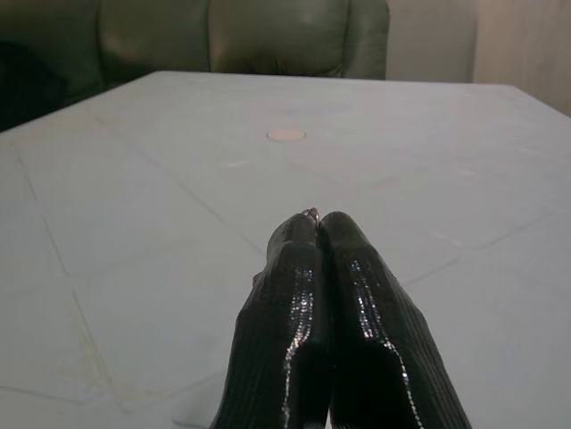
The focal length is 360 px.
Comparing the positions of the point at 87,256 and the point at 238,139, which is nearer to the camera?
the point at 87,256

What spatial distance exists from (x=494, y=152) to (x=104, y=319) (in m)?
0.40

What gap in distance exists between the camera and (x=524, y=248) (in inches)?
9.22

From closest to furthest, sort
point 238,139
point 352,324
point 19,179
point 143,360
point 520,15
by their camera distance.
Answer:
point 352,324 → point 143,360 → point 19,179 → point 238,139 → point 520,15

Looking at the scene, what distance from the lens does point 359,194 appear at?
30.4 centimetres

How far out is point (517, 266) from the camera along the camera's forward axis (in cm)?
21.9

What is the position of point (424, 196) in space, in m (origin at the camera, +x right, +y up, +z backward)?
(0.119, 0.011, -0.301)

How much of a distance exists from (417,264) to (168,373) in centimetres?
15.5

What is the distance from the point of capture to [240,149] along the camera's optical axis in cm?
40.3

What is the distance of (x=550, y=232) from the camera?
0.817 ft

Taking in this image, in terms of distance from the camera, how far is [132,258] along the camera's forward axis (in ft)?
0.77

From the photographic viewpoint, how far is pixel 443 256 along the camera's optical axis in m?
0.23

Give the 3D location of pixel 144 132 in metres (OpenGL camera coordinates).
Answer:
(-0.177, 0.099, -0.462)

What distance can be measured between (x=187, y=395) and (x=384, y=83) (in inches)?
32.91

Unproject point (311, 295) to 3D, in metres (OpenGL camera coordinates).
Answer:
(0.005, -0.015, -0.064)

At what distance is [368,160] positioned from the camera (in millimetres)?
369

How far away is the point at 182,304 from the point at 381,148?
0.28 metres

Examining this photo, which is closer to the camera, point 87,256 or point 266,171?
point 87,256

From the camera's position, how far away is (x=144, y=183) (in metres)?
0.33

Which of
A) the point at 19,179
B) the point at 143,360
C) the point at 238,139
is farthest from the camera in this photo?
the point at 238,139

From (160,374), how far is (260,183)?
0.641 feet

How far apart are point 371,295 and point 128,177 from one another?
0.33 meters

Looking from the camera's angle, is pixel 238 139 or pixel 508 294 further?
pixel 238 139
